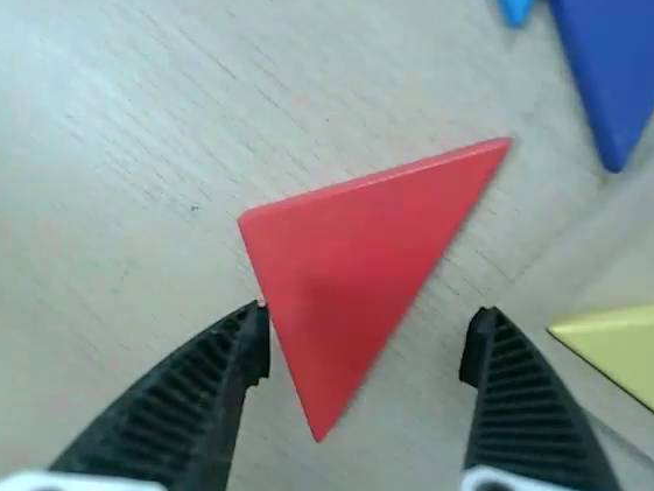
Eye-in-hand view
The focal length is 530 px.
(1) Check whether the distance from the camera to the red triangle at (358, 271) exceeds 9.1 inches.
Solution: No.
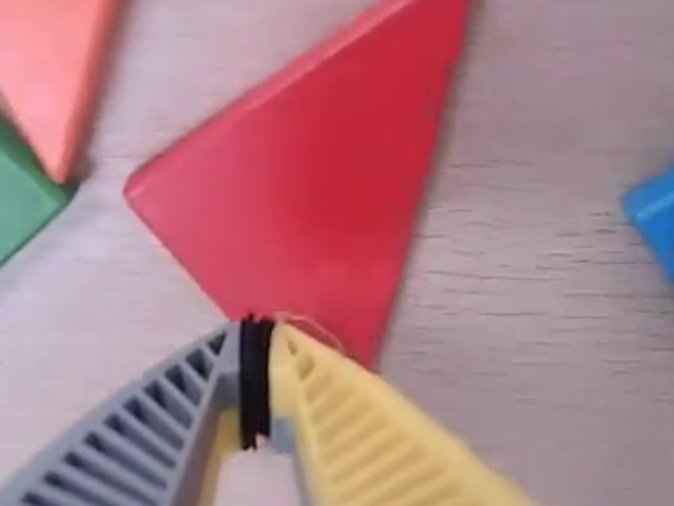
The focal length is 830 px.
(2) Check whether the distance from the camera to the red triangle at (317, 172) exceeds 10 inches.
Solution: No.
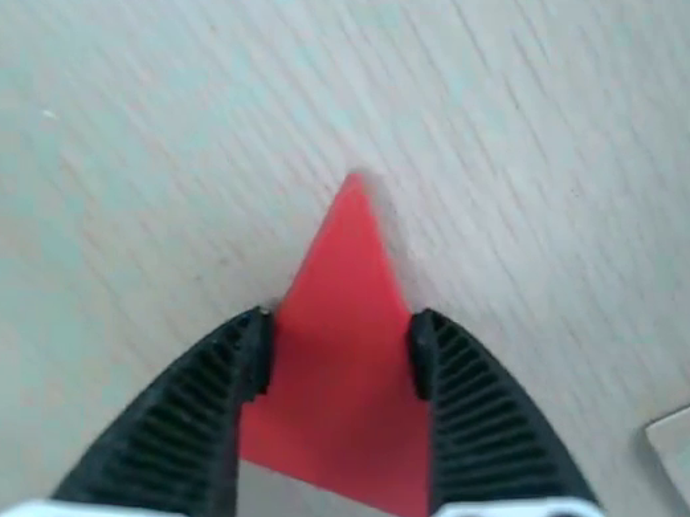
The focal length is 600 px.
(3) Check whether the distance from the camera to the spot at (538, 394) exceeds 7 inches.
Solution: No.
